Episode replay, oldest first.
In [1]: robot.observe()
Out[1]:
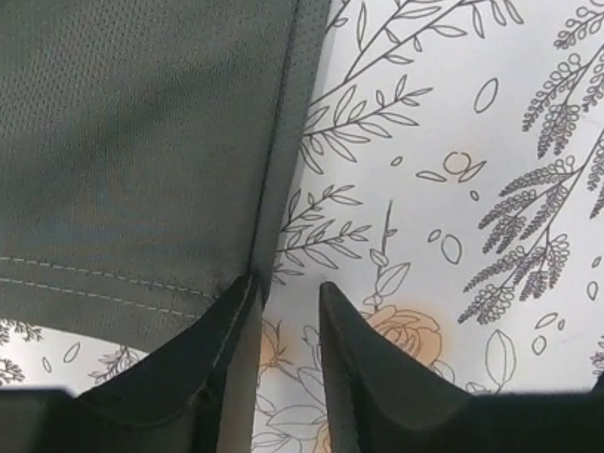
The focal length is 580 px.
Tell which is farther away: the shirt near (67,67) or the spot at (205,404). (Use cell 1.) shirt near (67,67)
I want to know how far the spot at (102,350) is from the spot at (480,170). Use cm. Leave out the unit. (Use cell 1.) 11.3
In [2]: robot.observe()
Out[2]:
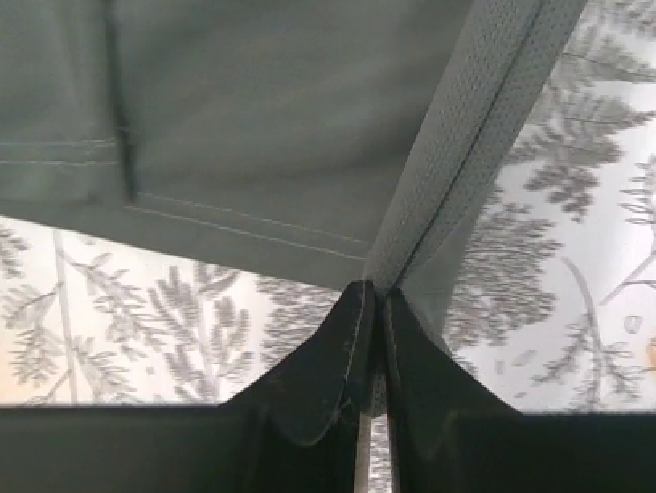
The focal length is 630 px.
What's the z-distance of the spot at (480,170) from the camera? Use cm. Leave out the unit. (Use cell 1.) 13.5
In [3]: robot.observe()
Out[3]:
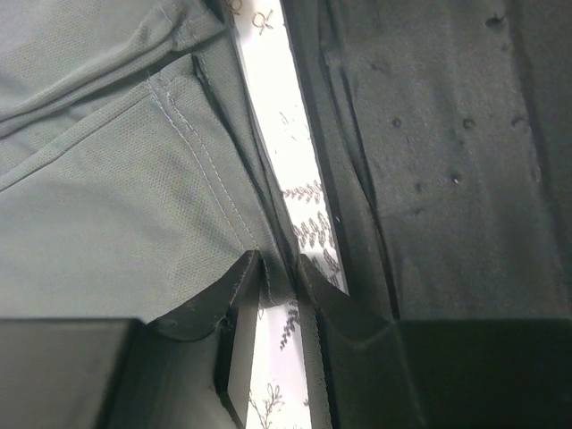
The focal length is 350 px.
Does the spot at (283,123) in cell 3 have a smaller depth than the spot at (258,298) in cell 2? Yep
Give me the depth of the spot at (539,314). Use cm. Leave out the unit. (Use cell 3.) 13.3
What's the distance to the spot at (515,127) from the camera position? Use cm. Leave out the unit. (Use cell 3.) 13.1
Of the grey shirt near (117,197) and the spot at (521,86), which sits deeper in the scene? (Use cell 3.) grey shirt near (117,197)
